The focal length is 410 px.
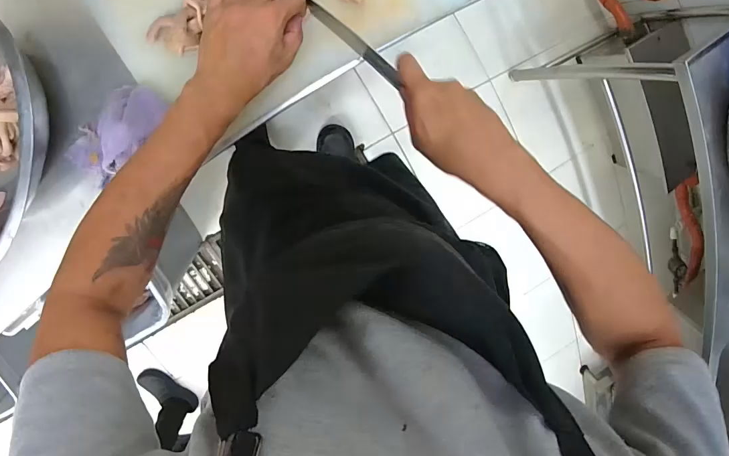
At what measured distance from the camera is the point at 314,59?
0.419 metres

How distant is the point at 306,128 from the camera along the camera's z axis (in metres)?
1.290

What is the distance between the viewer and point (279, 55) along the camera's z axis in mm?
351

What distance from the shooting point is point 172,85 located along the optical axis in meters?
0.397

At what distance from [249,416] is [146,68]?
1.263 feet

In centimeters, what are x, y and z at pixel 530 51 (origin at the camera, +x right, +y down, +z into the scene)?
(65.0, -65.8, 136.7)

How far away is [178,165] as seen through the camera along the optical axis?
328mm

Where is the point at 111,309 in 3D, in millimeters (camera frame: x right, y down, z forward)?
(-217, 69, 303)

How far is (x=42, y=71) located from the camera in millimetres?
367

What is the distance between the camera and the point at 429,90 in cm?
35.1

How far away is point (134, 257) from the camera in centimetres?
30.9

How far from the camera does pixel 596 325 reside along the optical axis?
31.1 cm

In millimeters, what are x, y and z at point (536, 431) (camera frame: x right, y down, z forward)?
(103, 109, 199)
